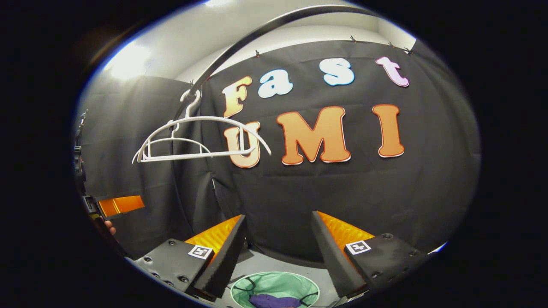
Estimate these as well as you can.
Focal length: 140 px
At what distance from the camera does point (346,119) appear? [inches] Return JSON. -> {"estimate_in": 23.8}
Can you tell how much farther the camera is from point (185,75) than from point (343,65)? [inches] Return JSON. -> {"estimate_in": 39.2}
Please report the distance between the lens and point (294,84). [inches] Return JSON. -> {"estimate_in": 27.9}
how far point (196,88) from point (199,223)
[inches] Return JSON. -> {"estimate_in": 42.7}
Checking: how far is point (196,88) from my camera right now? [inches] Return JSON. -> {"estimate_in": 10.2}
Compute the depth of point (199,223) in camera coordinates. [inches] Return JSON. -> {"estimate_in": 33.9}
